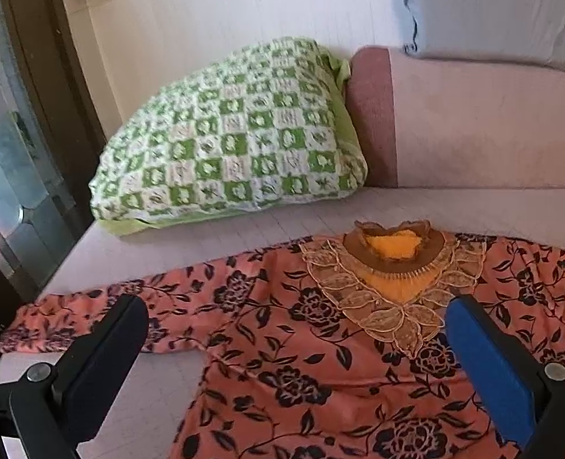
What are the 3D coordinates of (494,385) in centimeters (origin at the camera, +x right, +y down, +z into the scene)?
(5.5, 4.3, 7.5)

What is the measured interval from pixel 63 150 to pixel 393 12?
1039 millimetres

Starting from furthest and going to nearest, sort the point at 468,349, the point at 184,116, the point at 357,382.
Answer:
the point at 184,116 → the point at 357,382 → the point at 468,349

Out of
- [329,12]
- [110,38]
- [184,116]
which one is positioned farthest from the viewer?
[110,38]

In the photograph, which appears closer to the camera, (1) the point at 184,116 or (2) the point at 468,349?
(2) the point at 468,349

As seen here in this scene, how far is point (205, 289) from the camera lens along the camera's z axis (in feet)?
1.69

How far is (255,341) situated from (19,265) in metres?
0.81

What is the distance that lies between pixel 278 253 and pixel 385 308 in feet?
0.60

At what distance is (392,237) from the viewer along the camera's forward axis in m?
0.53

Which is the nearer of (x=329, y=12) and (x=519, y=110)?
(x=519, y=110)

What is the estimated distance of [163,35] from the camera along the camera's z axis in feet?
2.96

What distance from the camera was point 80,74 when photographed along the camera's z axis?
929 millimetres

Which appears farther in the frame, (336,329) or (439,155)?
(439,155)

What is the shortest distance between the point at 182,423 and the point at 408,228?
1.410 ft

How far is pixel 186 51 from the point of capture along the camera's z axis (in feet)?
3.02

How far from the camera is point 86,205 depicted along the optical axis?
3.466 feet

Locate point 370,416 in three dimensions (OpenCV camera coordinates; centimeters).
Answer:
(9.1, 20.1, 33.1)

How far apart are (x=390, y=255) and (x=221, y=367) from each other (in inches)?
11.27

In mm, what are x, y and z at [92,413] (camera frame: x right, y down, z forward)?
(-48, 48, 72)

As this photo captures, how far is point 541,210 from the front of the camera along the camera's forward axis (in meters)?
0.53

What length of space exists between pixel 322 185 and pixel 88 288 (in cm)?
45.4

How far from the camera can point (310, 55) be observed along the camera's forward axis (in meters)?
0.67

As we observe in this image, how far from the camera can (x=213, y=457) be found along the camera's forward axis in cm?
30.9
